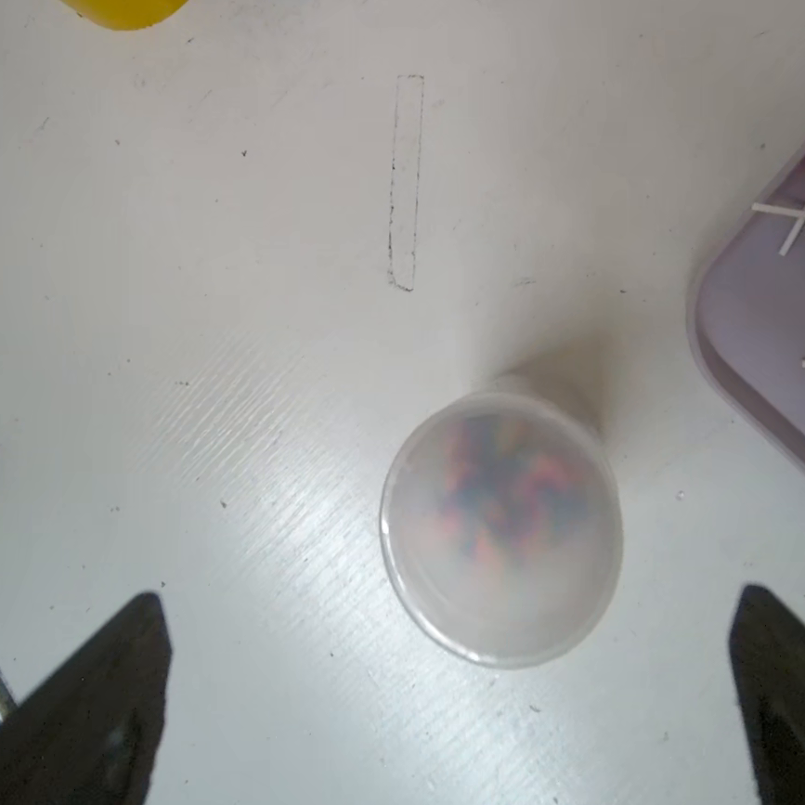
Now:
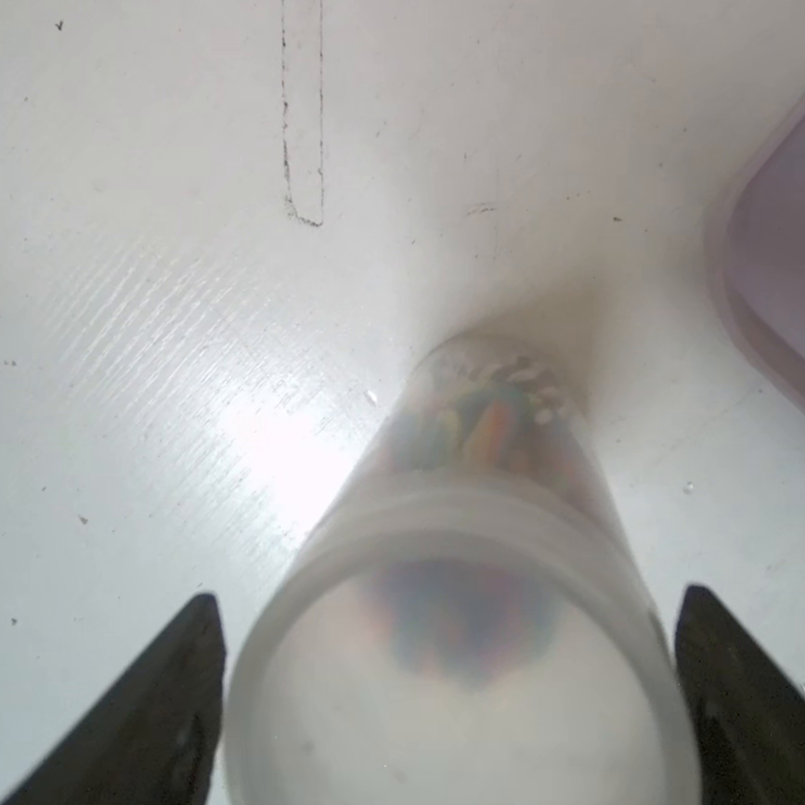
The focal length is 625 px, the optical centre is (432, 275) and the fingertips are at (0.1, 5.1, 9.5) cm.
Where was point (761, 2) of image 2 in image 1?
[719, 145]
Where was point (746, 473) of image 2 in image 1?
[724, 485]
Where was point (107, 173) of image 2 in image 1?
[265, 250]
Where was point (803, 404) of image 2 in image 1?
[762, 429]
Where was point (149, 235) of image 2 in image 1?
[292, 294]
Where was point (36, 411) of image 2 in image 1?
[199, 419]
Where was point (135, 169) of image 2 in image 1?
[285, 248]
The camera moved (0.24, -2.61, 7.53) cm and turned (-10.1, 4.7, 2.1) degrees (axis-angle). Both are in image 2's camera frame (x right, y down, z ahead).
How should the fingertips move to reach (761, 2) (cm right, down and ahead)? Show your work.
Match in image 1: (719, 145)
Lens distortion: small
With the camera's turn undone = (719, 145) rotated by (10.1, -4.7, -2.1) degrees = (666, 21)
Shift in x = 666 - 761 = -95 px
Pixels from centre = 666 - 432 = 234 px
Depth = (focal length · move right - pixels from centre · move ahead) / shift = (625 · 0.24 - 234 · 7.53) / (-95) = (150 - 1762.02) / (-95) = -1612.02 / (-95) = 17.0 cm
Right of the camera ≈ 9.0 cm
Down from the camera ≈ -6.9 cm
Offset = (right, down, depth) - fingertips = (9.0, -6.9, 17.0) - (0.1, 5.1, 9.5) = (8.9, -12.0, 7.5) cm
Between the fingers? no
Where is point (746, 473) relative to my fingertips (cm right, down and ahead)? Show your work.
Match in image 1: (724, 485)
Lens distortion: small
With the camera's turn undone = (724, 485) rotated by (10.1, -4.7, -2.1) degrees = (659, 354)
Shift in y = 354 - 473 = -119 px
Pixels from centre = 354 - 275 = 79 px
Depth = (focal length · move down - pixels from centre · move ahead) / shift = (625 · (-2.61) - 79 · 7.53) / (-119) = (-1631.25 - 594.87) / (-119) = -2226.12 / (-119) = 18.7 cm
Right of the camera ≈ 9.4 cm
Down from the camera ≈ 5.5 cm
Offset = (right, down, depth) - fingertips = (9.4, 5.5, 18.7) - (0.1, 5.1, 9.5) = (9.3, 0.4, 9.2) cm
Between the fingers? no
